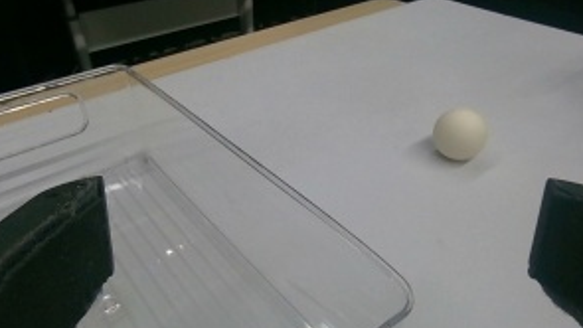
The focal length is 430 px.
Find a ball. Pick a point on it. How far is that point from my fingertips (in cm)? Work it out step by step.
Where the fingertips would meet: pixel (319, 192), depth ≈ 11.4 cm
Ball: pixel (459, 135), depth ≈ 32.0 cm
Forward = object depth - fingertip depth = 32.0 - 11.4 = 20.6 cm
Right of the fingertips ≈ 12.2 cm
Down from the fingertips ≈ -2.9 cm
Distance = √(forward² + right² + down²) = √(20.6² + 12.2² + (-2.9)²) = 24.1 cm
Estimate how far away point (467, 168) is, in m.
0.337
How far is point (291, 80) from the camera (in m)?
0.466
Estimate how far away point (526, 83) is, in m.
0.454
